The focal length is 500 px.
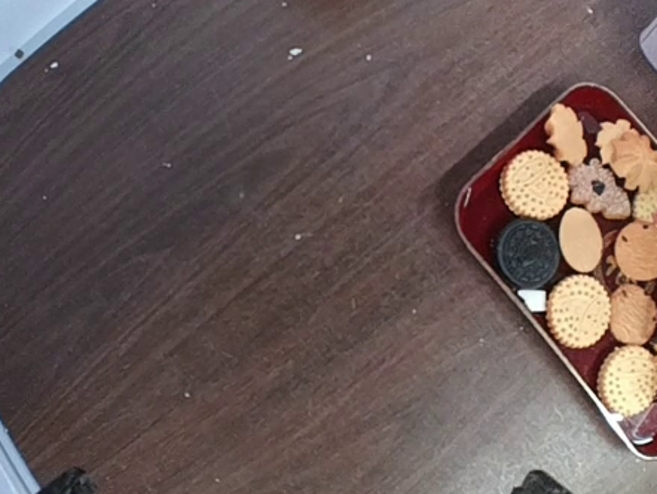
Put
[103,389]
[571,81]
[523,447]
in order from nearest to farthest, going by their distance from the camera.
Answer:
[523,447]
[103,389]
[571,81]

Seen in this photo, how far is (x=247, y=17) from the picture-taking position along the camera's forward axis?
1.206ft

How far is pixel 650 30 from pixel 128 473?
527 millimetres

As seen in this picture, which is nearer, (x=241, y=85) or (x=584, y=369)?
(x=584, y=369)

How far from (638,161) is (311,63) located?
24.8cm

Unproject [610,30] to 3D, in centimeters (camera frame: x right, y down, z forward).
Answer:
(23.8, -18.0, 35.0)

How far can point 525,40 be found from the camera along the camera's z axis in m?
0.351

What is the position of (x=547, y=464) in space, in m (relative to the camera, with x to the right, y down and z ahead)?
(0.150, 0.146, 0.296)

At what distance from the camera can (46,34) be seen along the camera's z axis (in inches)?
15.30

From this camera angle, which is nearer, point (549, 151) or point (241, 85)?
point (549, 151)

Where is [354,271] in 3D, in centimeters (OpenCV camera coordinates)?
(1.7, 1.6, 32.7)

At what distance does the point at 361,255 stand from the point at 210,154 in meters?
0.130

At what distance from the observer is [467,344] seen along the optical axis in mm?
315

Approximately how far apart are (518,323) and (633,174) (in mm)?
134

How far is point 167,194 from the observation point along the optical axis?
34.5 centimetres

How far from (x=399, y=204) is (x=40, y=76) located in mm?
325

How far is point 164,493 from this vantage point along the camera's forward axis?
1.007ft

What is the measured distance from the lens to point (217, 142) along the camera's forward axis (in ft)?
1.146

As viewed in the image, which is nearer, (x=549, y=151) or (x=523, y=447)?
(x=523, y=447)

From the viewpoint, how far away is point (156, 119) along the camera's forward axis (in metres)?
0.356

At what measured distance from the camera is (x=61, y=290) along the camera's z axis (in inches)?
13.25

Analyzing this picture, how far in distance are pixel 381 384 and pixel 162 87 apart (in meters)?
0.272

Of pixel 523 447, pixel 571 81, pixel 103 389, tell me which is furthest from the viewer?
pixel 571 81
